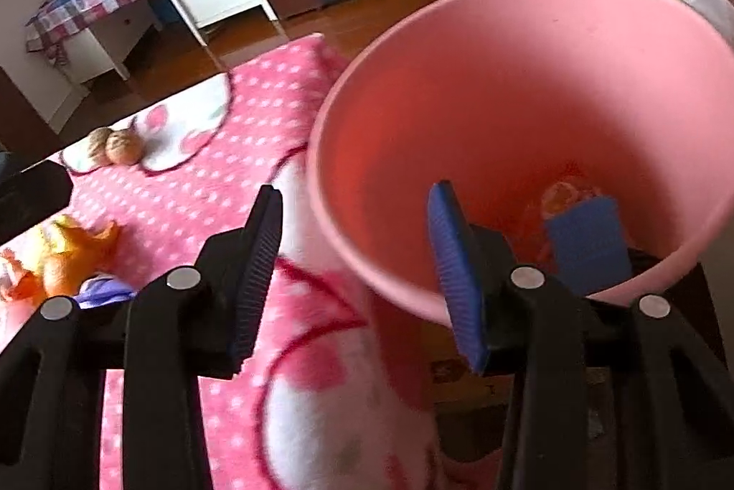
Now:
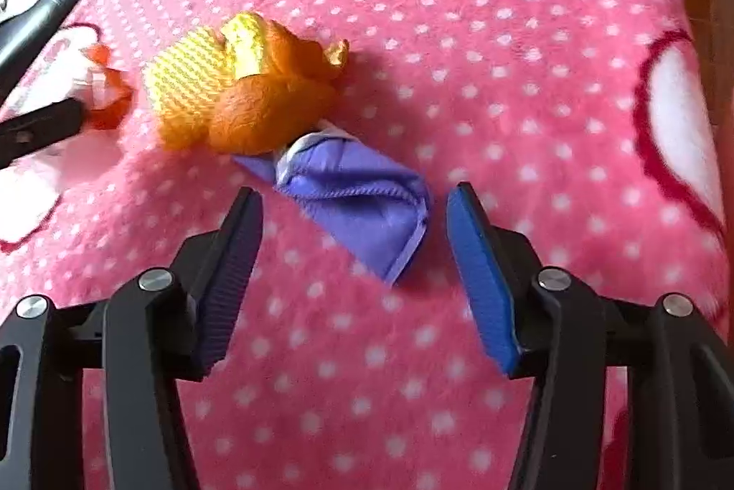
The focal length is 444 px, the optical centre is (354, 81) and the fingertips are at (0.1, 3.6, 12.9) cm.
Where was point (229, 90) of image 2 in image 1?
[45, 264]
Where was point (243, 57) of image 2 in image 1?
[55, 242]
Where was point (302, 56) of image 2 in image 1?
[80, 235]
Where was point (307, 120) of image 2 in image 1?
[89, 273]
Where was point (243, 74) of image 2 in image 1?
[54, 252]
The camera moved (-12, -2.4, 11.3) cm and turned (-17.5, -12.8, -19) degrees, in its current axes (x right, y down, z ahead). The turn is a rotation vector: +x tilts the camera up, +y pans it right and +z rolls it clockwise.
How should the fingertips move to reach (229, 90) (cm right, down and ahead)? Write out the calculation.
Same point in image 1: (45, 264)
Lens distortion: too large to triangulate
Estimated depth ~ 18.5 cm
Right of the camera ~ -5.4 cm
Down from the camera ~ 0.4 cm
Offset = (right, down, depth) - fingertips = (-5.4, 0.4, 18.5) - (0.1, 3.6, 12.9) = (-5.5, -3.2, 5.6) cm
Between the fingers? no
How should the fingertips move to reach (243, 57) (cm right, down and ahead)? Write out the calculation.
Same point in image 1: (55, 242)
Lens distortion: too large to triangulate
Estimated depth ~ 21.3 cm
Right of the camera ~ -5.5 cm
Down from the camera ~ -1.2 cm
Offset = (right, down, depth) - fingertips = (-5.5, -1.2, 21.3) - (0.1, 3.6, 12.9) = (-5.6, -4.8, 8.4) cm
Between the fingers? no
